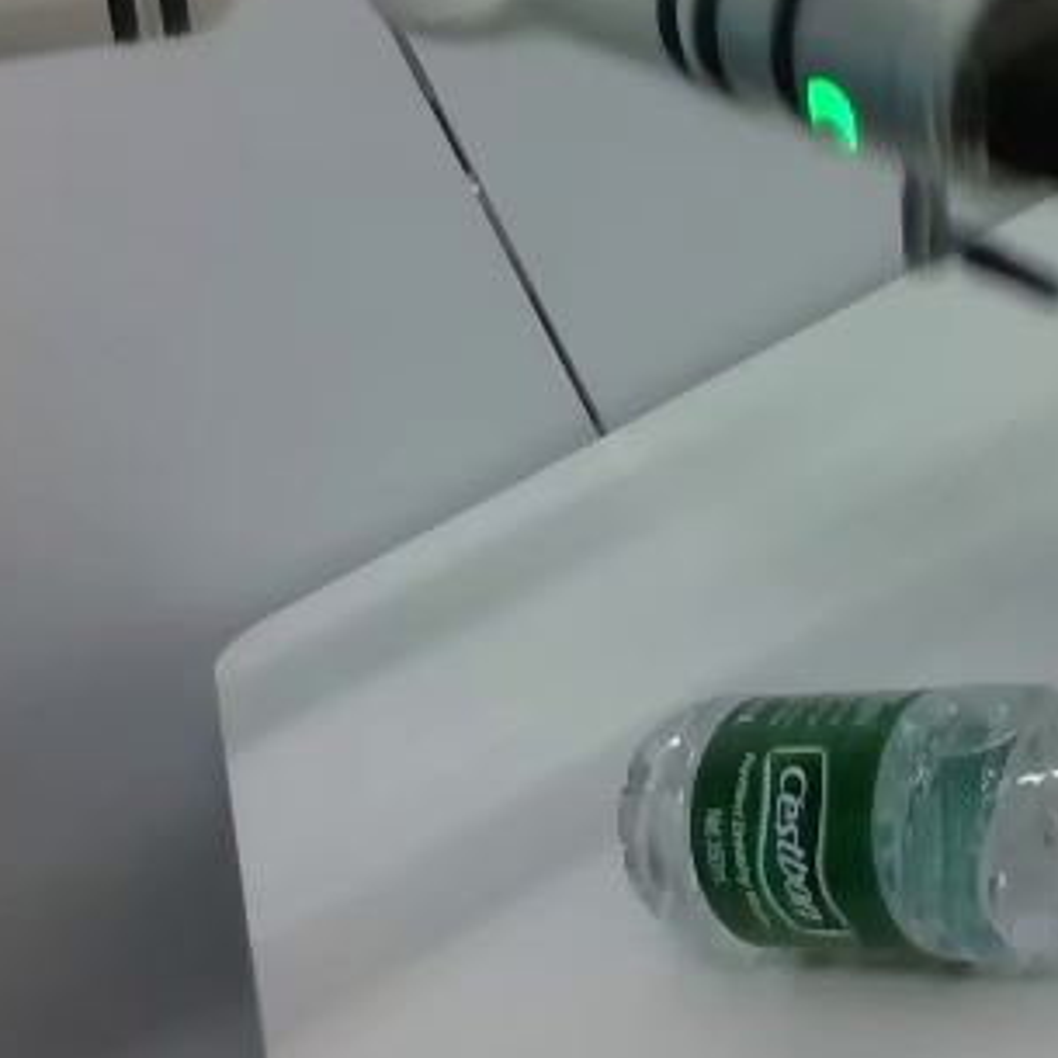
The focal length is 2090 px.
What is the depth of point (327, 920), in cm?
62.8
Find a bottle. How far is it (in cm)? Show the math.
Location: (997, 830)
Endpoints: (999, 688), (999, 969)
Apparent size = 969 - 688 = 281 px
Physical size ≈ 6.0 cm
Distance = focal length · physical size / apparent size = 2090 · 6.0 / 281 = 44.6 cm
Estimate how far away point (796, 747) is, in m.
0.477
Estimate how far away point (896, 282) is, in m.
0.957
